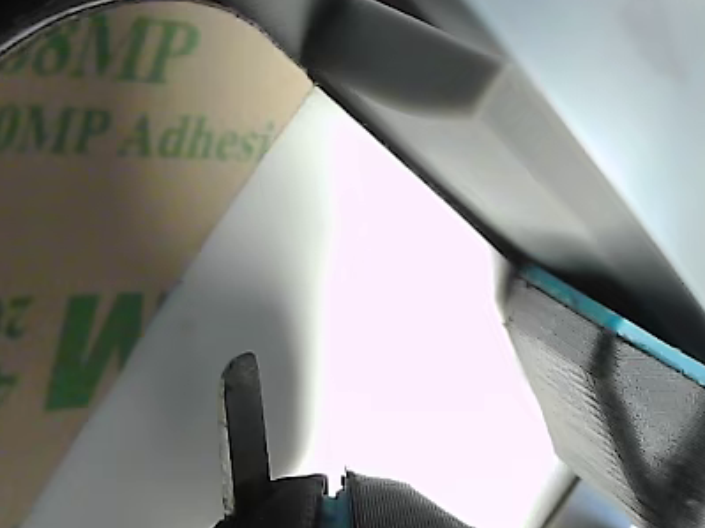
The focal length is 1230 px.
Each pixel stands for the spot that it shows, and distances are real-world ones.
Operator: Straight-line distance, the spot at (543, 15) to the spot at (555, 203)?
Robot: Going straight from the spot at (543, 15) to the spot at (555, 203) covers 19.0 cm.
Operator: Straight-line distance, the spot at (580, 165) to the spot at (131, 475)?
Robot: Going straight from the spot at (580, 165) to the spot at (131, 475) covers 5.4 cm.
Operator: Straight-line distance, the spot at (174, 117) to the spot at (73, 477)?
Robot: Going straight from the spot at (174, 117) to the spot at (73, 477) covers 3.7 cm.
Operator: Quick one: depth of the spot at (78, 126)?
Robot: The camera sees the spot at (78, 126) at a depth of 9.3 cm.
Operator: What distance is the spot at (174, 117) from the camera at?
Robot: The camera is separated from the spot at (174, 117) by 10.0 cm.
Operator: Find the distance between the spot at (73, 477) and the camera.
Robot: The depth of the spot at (73, 477) is 11.2 cm.
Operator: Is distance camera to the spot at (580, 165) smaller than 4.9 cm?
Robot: nope
